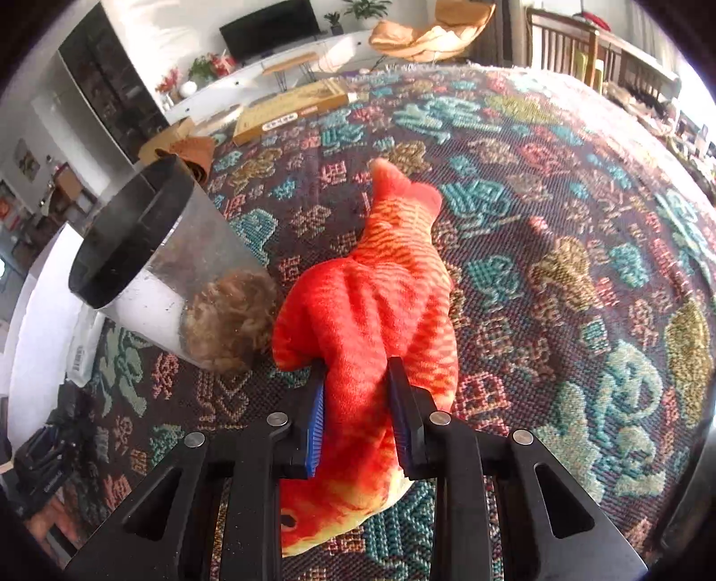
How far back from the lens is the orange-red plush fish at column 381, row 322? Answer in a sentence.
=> In camera coordinates, the orange-red plush fish at column 381, row 322 has a depth of 4.7 inches.
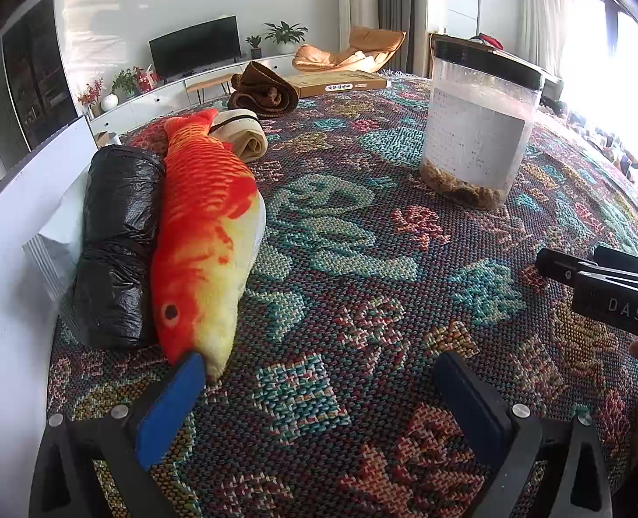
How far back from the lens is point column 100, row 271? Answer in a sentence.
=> In camera coordinates, point column 100, row 271 has a depth of 3.8 inches.
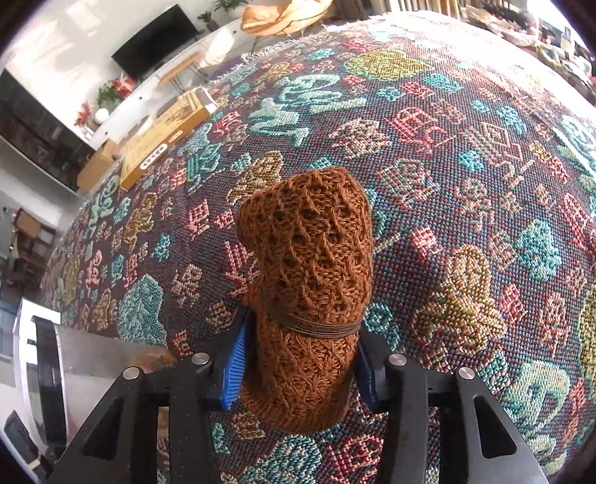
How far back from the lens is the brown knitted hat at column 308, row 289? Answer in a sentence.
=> In camera coordinates, the brown knitted hat at column 308, row 289 has a depth of 3.2 inches.
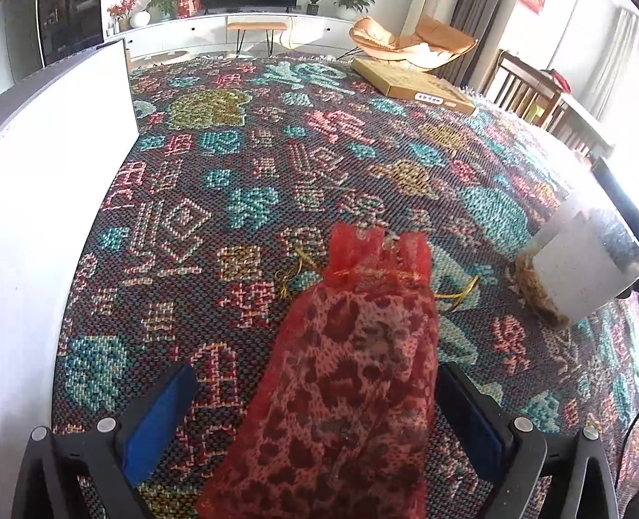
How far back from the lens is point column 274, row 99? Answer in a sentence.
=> In camera coordinates, point column 274, row 99 has a depth of 10.8 inches.
